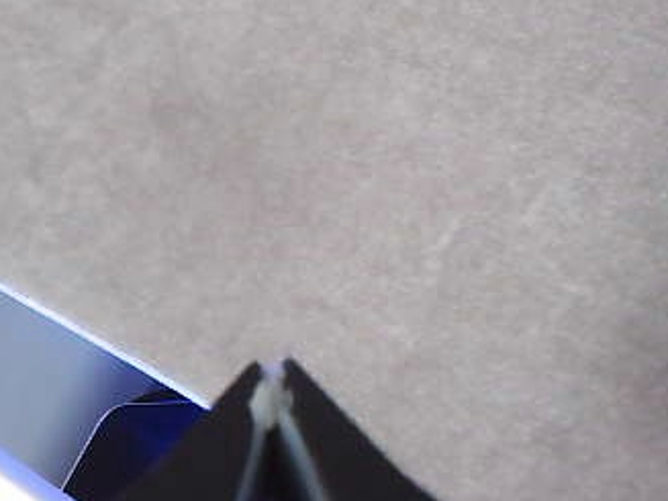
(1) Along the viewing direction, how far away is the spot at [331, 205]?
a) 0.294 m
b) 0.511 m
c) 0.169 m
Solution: a)
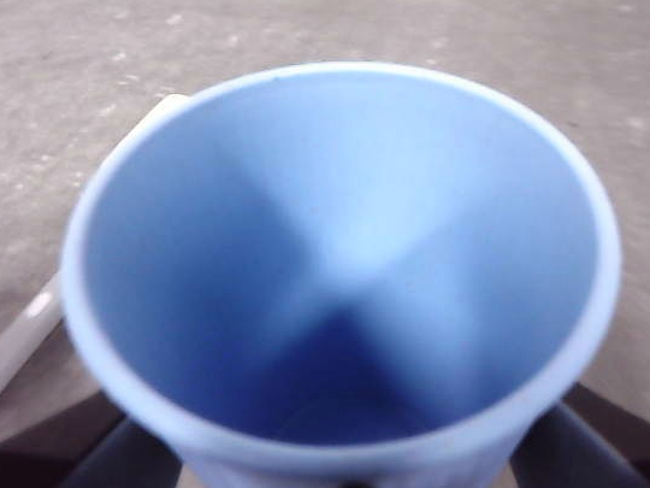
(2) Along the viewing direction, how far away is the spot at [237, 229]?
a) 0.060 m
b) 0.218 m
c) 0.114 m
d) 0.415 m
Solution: c)
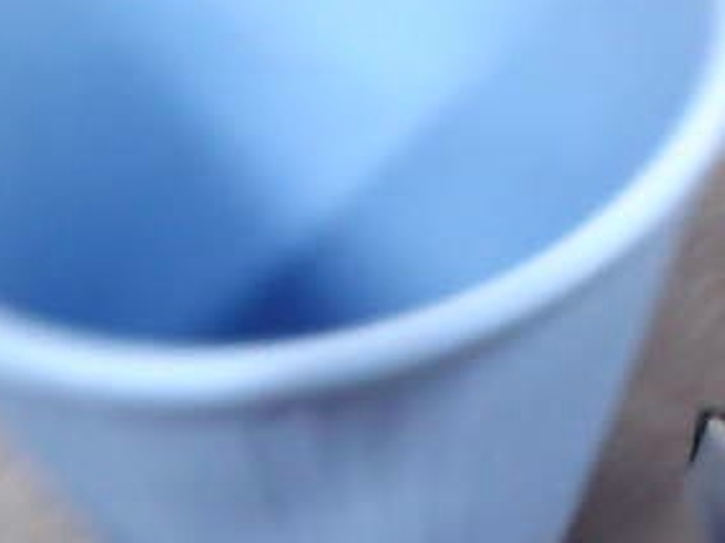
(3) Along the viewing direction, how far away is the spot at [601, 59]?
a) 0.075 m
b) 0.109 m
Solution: b)
